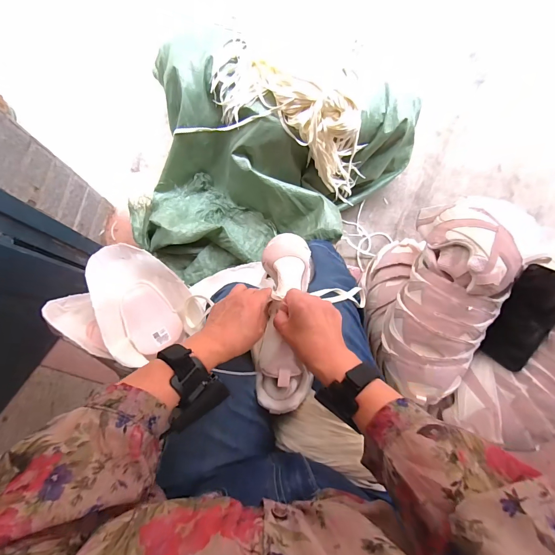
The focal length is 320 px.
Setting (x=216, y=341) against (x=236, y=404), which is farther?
(x=236, y=404)

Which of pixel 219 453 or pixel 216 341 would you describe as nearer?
pixel 216 341

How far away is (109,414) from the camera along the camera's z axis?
270 millimetres

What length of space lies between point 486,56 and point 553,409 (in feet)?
4.40

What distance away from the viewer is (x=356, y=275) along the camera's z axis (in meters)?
0.93

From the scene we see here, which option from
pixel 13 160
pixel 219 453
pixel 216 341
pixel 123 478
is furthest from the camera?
pixel 13 160

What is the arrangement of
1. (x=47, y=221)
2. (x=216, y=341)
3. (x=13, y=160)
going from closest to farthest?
(x=216, y=341) < (x=13, y=160) < (x=47, y=221)

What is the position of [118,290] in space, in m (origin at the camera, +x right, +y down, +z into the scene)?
(-0.263, 0.021, 0.524)

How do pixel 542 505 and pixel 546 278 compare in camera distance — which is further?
pixel 546 278

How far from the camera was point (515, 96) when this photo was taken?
1201 mm

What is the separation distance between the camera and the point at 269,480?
0.33 metres

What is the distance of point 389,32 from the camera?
1.25m

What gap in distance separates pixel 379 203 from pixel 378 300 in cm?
43.8

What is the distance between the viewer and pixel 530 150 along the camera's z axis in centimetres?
107.5

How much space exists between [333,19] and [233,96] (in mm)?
856

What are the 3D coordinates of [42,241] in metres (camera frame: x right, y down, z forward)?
(-0.525, -0.080, 0.707)

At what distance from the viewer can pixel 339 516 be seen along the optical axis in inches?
10.44

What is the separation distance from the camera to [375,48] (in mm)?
1151

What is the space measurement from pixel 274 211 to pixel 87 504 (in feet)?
2.39

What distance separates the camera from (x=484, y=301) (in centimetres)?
50.3

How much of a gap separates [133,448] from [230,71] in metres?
0.81

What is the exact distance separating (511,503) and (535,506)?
0.02 m

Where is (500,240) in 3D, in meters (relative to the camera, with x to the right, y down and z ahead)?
(0.335, -0.056, 0.477)
